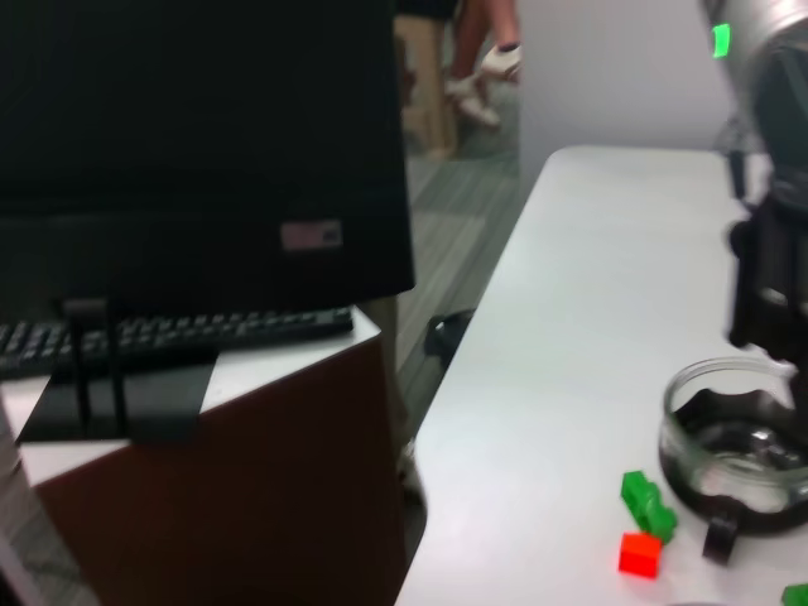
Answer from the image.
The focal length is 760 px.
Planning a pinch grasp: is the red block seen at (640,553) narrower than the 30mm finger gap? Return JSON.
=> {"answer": true}
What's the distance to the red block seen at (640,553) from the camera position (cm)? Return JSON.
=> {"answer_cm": 32.3}
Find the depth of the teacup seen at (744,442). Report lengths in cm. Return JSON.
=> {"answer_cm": 36.7}
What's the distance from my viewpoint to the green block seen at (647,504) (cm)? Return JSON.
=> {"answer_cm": 34.4}
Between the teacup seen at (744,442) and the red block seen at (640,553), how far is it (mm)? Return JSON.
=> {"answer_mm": 86}
